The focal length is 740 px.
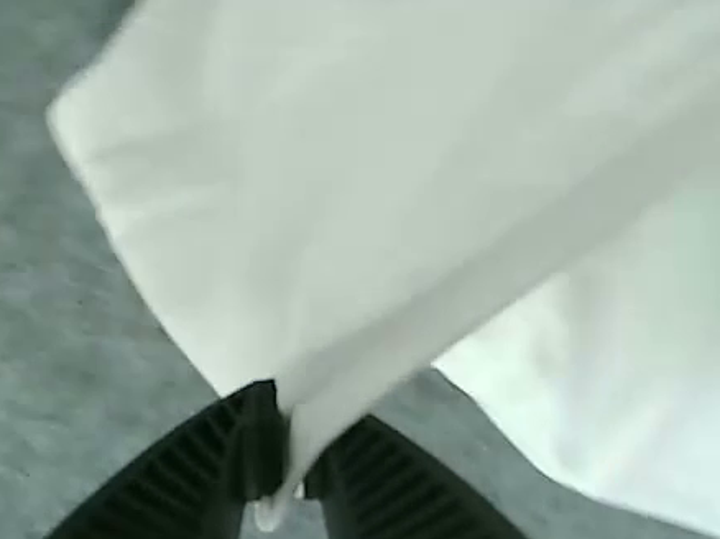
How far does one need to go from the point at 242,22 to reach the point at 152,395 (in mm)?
126

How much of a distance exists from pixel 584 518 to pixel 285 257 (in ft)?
0.411

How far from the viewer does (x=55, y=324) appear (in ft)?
0.816

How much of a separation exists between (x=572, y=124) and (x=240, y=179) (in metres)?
0.090

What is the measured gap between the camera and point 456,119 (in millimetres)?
191

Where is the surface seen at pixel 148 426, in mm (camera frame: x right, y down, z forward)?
(-73, 54, 252)

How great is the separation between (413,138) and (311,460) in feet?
0.339

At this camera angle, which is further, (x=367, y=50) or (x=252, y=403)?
(x=367, y=50)

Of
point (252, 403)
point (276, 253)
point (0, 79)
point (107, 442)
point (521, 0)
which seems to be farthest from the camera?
point (107, 442)

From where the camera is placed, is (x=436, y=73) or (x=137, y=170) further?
(x=137, y=170)

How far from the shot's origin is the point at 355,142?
0.650 feet

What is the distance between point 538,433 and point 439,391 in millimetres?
32

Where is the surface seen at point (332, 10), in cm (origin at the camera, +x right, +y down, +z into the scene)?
(-0.7, -6.8, 19.5)

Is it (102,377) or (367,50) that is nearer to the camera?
(367,50)

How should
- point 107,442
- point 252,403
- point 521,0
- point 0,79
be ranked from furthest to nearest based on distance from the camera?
1. point 107,442
2. point 0,79
3. point 521,0
4. point 252,403

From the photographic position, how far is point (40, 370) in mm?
254

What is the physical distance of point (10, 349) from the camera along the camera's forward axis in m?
0.254

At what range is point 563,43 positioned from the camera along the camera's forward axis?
184 mm

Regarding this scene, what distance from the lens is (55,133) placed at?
0.231 m

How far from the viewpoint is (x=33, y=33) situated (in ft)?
0.736

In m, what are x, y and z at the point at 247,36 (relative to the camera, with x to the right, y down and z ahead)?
(-0.031, -0.063, 0.201)

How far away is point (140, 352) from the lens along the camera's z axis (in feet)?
0.807

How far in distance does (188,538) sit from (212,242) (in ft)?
0.428
